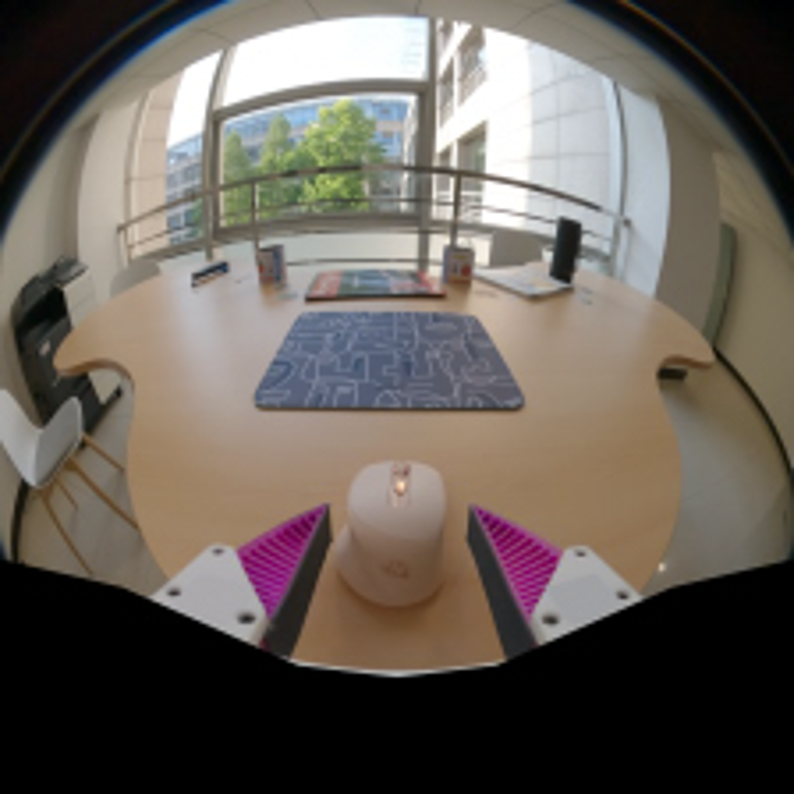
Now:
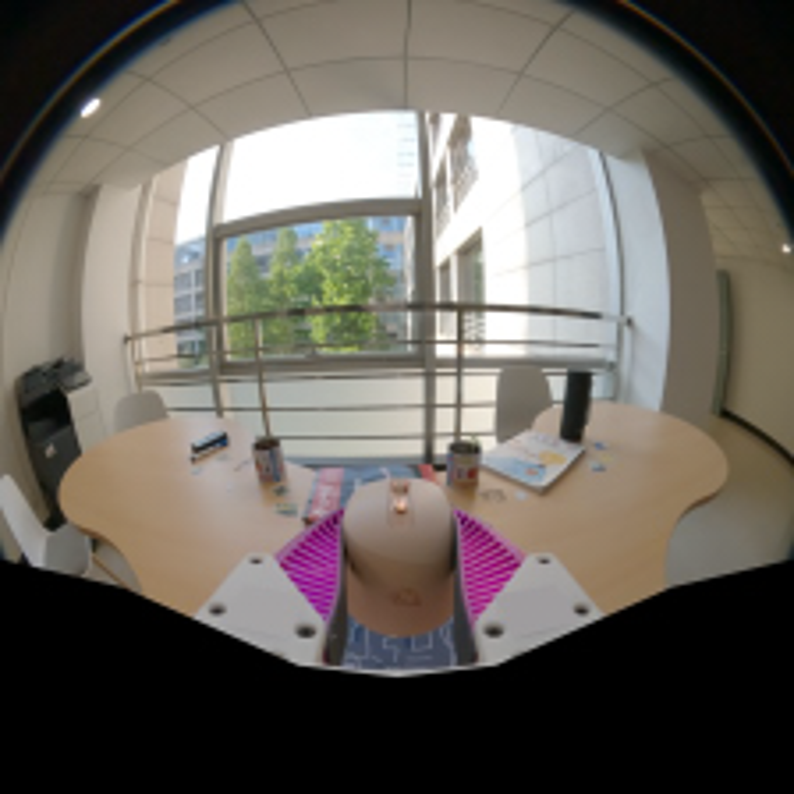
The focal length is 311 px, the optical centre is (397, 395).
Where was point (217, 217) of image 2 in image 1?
[217, 104]
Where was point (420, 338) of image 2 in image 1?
[417, 199]
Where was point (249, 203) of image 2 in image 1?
[252, 89]
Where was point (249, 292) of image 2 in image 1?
[247, 161]
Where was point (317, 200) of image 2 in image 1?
[321, 81]
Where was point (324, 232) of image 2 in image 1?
[326, 106]
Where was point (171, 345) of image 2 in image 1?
[165, 222]
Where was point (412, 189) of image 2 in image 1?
[419, 74]
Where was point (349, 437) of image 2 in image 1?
hidden
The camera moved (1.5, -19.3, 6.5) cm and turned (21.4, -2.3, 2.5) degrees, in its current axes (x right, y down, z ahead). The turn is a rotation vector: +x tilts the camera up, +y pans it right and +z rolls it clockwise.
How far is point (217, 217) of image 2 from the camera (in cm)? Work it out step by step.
In image 1: (217, 104)
Lens distortion: too large to triangulate
Depth by eye ~ 173.4 cm
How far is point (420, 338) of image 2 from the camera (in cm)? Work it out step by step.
In image 1: (417, 199)
Lens distortion: too large to triangulate
Depth by eye ~ 201.1 cm
